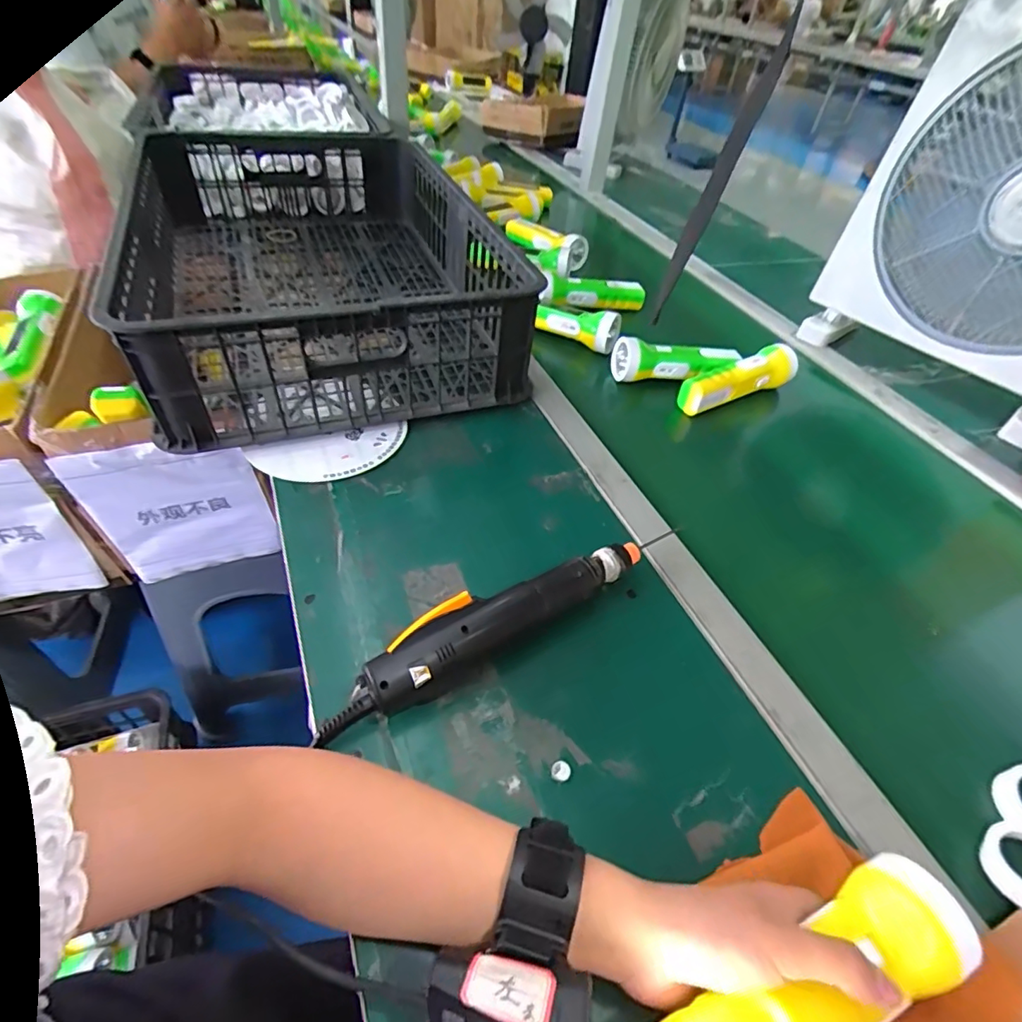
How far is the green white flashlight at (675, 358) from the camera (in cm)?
70.9
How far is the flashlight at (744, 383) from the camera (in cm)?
69.9
